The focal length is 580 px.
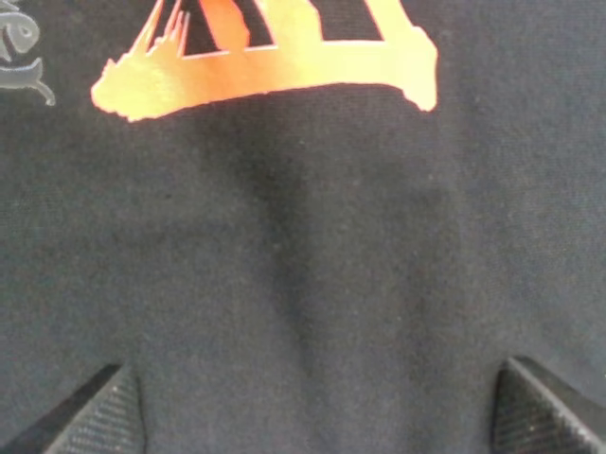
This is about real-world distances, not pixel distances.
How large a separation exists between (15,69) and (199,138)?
0.04 m

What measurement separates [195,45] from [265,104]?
0.02 meters

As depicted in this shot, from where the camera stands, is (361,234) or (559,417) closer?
(559,417)

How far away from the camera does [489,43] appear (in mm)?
129

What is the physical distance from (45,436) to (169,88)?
7.4 cm

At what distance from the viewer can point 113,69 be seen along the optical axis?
124 mm

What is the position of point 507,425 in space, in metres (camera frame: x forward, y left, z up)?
(0.110, -0.038, -0.037)

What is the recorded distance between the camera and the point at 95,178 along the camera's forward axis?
0.422 ft

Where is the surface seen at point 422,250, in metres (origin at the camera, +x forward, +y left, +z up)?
(0.138, -0.028, -0.005)

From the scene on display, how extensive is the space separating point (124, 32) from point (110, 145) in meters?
0.02

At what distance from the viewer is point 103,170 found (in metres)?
0.13

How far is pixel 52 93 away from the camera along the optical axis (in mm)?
124

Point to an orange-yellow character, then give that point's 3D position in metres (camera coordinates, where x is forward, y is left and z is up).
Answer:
(274, 66), at (0.127, 0.007, 0.035)

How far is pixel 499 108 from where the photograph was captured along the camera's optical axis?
13.4cm

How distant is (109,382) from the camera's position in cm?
10.3

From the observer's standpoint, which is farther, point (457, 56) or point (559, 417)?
point (457, 56)

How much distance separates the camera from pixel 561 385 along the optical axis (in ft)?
0.33
